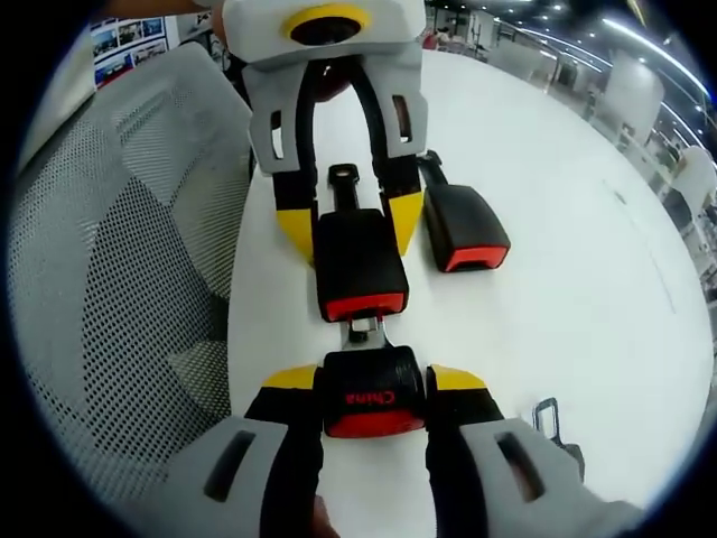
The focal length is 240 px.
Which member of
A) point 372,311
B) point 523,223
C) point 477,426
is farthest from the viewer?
point 523,223

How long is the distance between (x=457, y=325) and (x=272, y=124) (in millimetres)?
163

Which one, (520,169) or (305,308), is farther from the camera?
(520,169)

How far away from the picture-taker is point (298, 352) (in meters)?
0.14

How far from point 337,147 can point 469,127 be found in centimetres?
20.5

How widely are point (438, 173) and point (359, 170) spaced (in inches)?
3.10

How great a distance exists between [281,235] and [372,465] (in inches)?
6.93

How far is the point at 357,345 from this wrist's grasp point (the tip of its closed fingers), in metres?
0.02

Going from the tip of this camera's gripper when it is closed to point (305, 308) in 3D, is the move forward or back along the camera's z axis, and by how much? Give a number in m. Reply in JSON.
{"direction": "forward", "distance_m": 0.026}

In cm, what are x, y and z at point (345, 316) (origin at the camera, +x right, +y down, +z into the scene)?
(-1.1, 2.7, 13.5)

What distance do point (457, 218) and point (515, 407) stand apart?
0.451 feet

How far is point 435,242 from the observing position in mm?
166

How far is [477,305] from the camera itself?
155 mm

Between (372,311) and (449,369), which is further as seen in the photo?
(372,311)

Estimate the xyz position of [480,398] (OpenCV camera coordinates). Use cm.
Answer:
(4.4, 4.9, 7.3)

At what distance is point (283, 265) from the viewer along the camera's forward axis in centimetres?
16.9

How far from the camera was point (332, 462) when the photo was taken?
100 millimetres

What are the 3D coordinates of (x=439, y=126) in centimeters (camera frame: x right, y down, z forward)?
(10.5, -20.4, 28.0)

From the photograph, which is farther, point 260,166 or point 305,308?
point 305,308

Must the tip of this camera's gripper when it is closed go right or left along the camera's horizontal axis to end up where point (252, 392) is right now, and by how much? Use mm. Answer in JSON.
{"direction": "left", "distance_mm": 73}

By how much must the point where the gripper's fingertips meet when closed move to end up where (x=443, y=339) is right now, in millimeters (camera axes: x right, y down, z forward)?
(45, -18, 16)

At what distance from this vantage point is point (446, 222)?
0.15 metres

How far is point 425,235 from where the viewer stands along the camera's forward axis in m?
0.18

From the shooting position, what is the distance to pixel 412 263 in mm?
170

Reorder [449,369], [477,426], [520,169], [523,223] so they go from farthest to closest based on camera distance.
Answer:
[520,169]
[523,223]
[449,369]
[477,426]

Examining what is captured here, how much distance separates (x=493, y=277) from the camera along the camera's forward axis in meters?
0.17

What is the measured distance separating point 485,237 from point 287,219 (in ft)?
0.42
